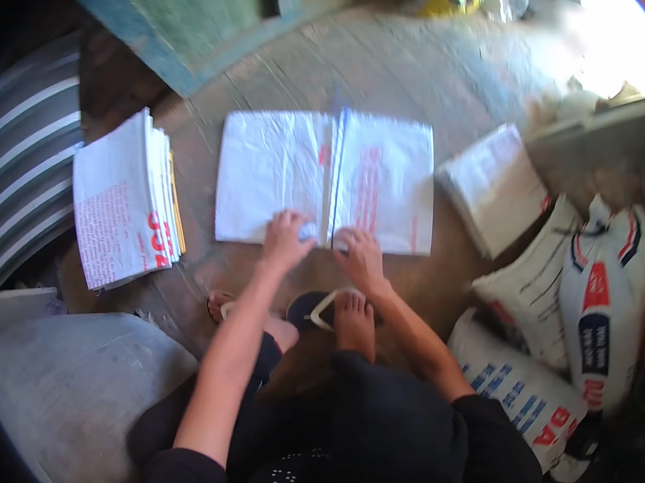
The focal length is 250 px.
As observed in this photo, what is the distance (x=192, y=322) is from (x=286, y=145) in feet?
1.74

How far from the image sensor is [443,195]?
580mm

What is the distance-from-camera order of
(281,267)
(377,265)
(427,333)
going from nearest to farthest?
(427,333), (281,267), (377,265)

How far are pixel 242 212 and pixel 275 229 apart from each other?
11.8cm

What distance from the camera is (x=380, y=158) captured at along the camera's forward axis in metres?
0.57

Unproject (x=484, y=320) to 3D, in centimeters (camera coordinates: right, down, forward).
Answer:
(42.8, 21.2, 53.1)

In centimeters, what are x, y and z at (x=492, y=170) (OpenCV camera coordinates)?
(45.6, -19.6, 53.3)

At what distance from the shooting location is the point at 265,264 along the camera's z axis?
45.8 cm

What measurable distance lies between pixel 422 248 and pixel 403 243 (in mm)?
50

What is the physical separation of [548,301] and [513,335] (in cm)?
13.5

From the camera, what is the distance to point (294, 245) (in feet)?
1.65

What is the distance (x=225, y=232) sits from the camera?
22.64 inches

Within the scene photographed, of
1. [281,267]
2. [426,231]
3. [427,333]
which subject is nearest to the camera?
[427,333]

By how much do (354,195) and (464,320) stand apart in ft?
1.47

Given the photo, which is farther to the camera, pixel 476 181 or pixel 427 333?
pixel 476 181

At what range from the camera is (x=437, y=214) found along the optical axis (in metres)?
0.60

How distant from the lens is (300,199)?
1.897 feet

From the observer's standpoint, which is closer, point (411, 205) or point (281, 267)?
point (281, 267)

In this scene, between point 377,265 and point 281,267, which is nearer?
point 281,267

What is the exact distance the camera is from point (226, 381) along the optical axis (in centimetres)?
26.0

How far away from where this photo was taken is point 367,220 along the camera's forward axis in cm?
58.8

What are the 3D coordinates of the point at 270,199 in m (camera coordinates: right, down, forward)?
(-0.125, -0.099, 0.575)

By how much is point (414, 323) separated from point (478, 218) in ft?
1.09
